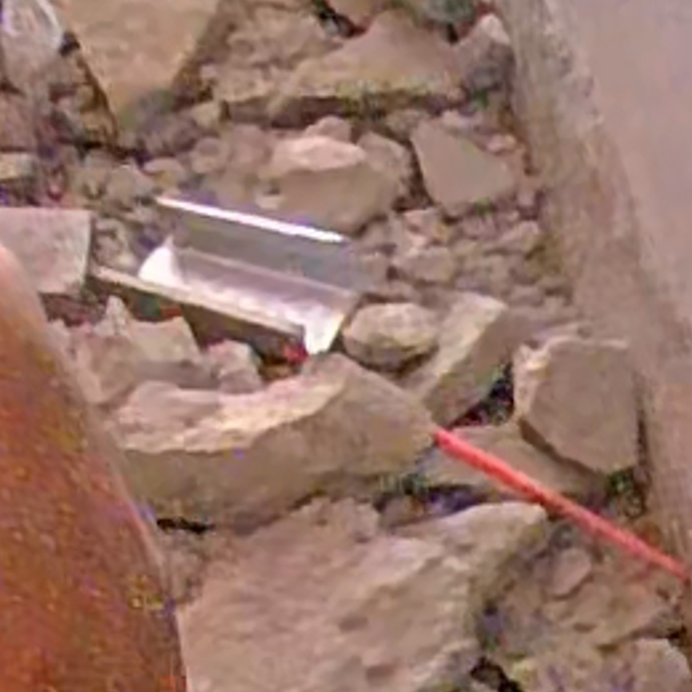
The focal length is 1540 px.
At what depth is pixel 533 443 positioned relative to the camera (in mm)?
857

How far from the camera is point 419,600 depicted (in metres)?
0.72

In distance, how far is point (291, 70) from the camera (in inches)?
41.90

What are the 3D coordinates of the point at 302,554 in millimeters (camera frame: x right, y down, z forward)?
(-22, 105, 768)

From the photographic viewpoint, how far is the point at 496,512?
81.3 cm

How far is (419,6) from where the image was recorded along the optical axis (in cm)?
107.5

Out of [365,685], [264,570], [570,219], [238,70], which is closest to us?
[365,685]

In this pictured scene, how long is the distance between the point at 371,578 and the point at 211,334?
22.4 centimetres

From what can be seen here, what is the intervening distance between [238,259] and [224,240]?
16mm

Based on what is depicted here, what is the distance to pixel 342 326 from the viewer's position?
0.91 meters

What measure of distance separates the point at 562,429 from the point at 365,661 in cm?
21.2

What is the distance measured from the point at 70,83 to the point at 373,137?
0.683 feet

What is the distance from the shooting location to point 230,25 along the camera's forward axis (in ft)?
3.63

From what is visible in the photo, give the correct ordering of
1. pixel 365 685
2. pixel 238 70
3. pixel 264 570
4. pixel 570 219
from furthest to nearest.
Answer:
pixel 238 70 > pixel 570 219 > pixel 264 570 > pixel 365 685

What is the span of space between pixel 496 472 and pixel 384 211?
236mm

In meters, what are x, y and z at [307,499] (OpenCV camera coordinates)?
(-0.020, 0.078, 0.785)

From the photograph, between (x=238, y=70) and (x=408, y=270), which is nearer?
(x=408, y=270)

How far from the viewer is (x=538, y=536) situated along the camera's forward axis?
81.2 cm

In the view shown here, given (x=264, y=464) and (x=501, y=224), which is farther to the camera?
(x=501, y=224)

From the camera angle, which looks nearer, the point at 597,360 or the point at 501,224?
the point at 597,360

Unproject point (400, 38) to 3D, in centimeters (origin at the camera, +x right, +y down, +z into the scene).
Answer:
(3.7, -21.0, 107.2)

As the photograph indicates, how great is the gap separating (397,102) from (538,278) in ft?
0.55

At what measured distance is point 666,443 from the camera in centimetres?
78.8
